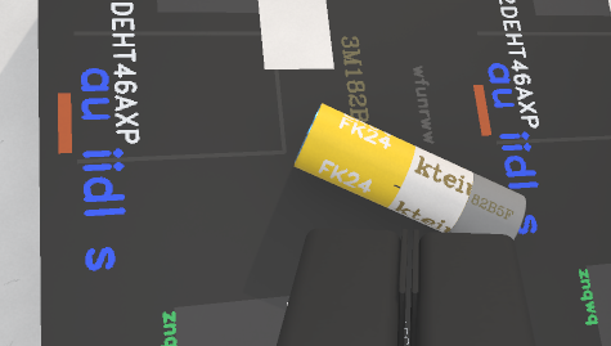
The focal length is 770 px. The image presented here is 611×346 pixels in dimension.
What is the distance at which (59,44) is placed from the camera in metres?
0.24

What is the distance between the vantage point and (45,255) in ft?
0.73

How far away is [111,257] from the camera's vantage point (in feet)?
0.74

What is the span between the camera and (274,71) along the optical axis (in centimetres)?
25.1

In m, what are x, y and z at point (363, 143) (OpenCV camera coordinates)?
(0.017, -0.009, 0.226)

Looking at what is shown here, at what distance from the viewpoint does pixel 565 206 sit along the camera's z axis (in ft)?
0.83

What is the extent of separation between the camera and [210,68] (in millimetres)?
248

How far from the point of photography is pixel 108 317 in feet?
0.73

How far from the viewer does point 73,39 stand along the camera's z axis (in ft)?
0.80
